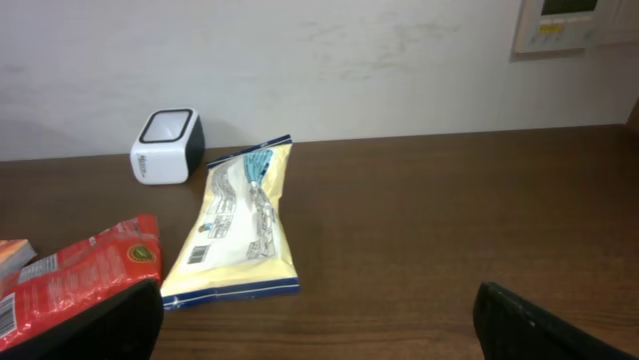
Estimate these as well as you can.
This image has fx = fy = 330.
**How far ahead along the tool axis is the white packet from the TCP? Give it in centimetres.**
17.9

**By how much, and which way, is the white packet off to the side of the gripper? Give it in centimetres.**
left 8.1

